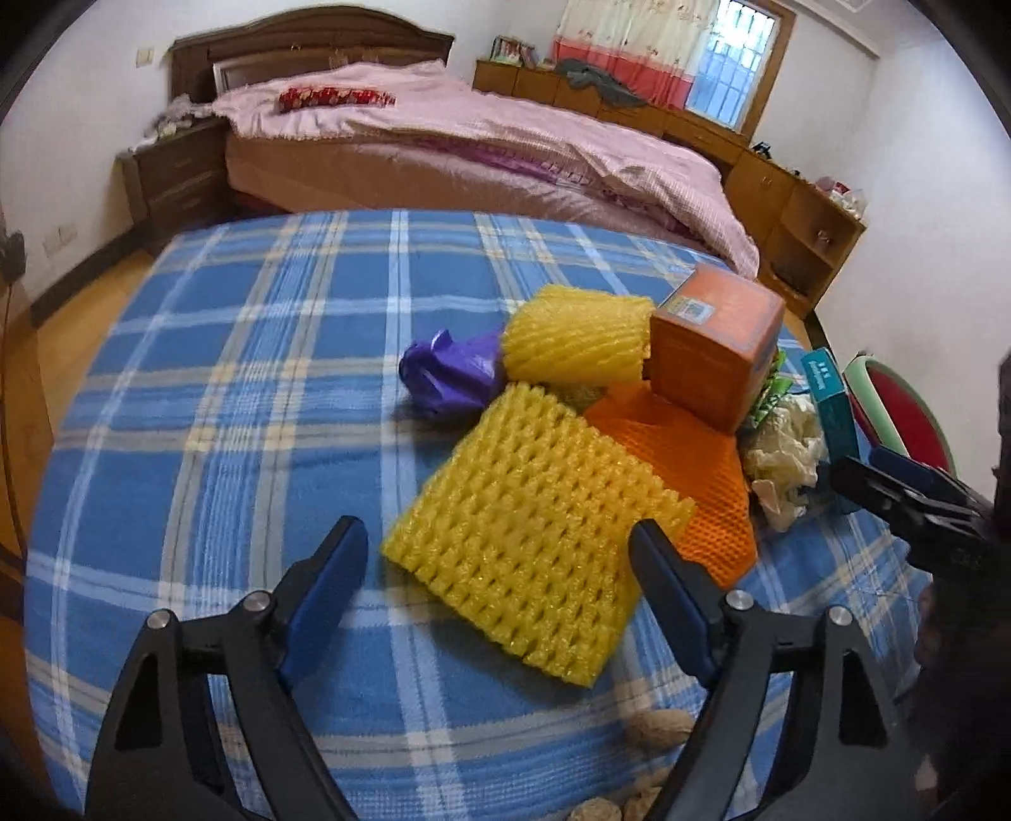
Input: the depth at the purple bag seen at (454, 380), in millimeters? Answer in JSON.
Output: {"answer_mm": 140}
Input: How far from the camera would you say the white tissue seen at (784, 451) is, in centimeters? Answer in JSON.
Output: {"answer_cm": 13.8}
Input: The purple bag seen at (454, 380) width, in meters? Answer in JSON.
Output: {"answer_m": 0.038}
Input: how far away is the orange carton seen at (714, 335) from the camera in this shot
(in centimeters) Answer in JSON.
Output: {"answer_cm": 11.8}
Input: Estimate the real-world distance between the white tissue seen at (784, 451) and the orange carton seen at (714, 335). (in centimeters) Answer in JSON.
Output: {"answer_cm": 7.0}
